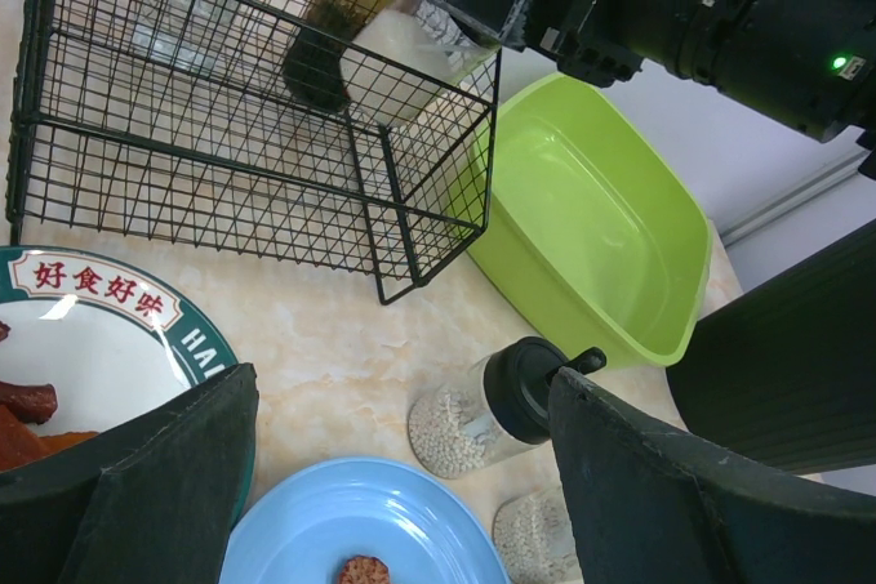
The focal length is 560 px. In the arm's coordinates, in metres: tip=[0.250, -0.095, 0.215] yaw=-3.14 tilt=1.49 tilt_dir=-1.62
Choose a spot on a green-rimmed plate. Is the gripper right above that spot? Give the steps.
Green-rimmed plate: at (112, 340)
Going straight down, the gripper lands at: (192, 533)
Gap right in the picture ≈ -0.066 m
Gap up in the picture ≈ 0.092 m
Picture right, in the arm's axes = (cos(yaw), sin(yaw)) = (cos(-3.14), sin(-3.14)) = (-1.000, -0.002)
Picture up, in the arm's axes = (-sin(yaw), cos(yaw)) = (0.002, -1.000)
Move = gap right * picture right + gap up * picture up = -0.066 * (-1.000, -0.002) + 0.092 * (0.002, -1.000) = (0.066, -0.092) m
New position = tip + move = (0.250, -0.095) + (0.066, -0.092) = (0.316, -0.187) m
Length of the move = sqrt(0.066^2 + (-0.092)^2) = 0.113 m
Lined up (within 0.02 m)? 0.113 >= 0.02, so no
